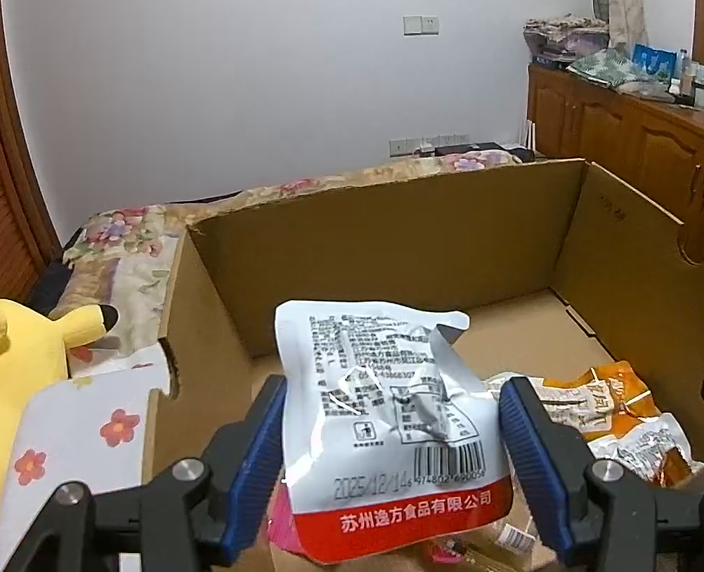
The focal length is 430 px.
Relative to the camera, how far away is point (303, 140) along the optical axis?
1.929 metres

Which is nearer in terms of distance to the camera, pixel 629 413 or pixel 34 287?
pixel 629 413

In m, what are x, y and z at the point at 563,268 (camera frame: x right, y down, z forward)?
(0.181, -0.015, 0.339)

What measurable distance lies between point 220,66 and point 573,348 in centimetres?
183.4

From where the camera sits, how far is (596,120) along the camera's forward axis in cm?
149.9

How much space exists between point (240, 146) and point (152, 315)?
1.267 metres

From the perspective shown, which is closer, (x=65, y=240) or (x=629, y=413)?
(x=629, y=413)

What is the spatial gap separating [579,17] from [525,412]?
2.269 meters

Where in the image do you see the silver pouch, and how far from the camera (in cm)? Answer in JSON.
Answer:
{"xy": [386, 426], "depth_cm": 9.9}

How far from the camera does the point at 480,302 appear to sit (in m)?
0.353

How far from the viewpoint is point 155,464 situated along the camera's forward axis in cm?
13.1

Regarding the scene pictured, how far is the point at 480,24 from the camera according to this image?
1.720 metres

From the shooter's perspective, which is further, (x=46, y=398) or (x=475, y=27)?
(x=475, y=27)

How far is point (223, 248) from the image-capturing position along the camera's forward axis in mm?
277

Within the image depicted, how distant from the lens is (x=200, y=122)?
177.4cm

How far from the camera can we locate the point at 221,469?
3.14 inches

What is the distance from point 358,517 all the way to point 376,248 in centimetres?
22.7

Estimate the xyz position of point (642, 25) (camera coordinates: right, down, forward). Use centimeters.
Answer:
(129.1, -119.7, 136.7)
